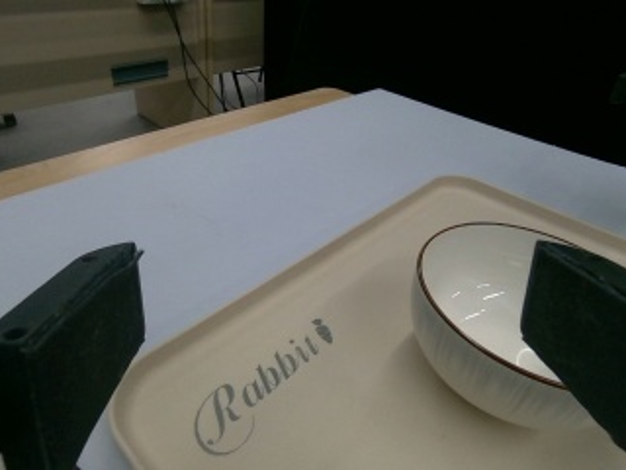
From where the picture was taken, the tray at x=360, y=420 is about 21.5 cm away.
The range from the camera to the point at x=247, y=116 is 57.1 cm.
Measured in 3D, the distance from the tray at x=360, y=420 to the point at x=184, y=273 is 15.1 cm.
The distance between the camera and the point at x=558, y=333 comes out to 8.7 cm.
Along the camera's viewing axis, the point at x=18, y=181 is 39.3 cm out.
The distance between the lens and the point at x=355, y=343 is 25.5 cm.
